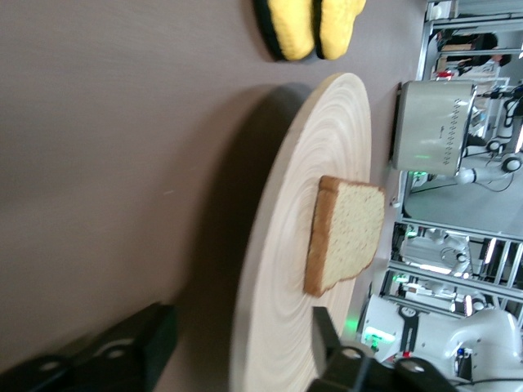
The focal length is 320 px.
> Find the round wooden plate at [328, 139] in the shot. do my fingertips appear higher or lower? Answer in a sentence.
In the shot, the fingertips appear lower than the round wooden plate at [328, 139].
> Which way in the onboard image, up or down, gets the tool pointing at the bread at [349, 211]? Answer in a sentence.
Head up to aim at the bread at [349, 211].
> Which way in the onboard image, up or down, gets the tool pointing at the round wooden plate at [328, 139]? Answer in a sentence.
Head up to aim at the round wooden plate at [328, 139].
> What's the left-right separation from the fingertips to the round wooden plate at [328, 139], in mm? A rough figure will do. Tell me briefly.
Roughly 59 millimetres to the right.
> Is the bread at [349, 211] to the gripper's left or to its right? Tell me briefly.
Going by the photo, right.
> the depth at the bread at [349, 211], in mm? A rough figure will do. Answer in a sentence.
It's roughly 270 millimetres from the lens.
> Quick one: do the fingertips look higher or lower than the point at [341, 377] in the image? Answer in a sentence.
The fingertips are higher in the image.
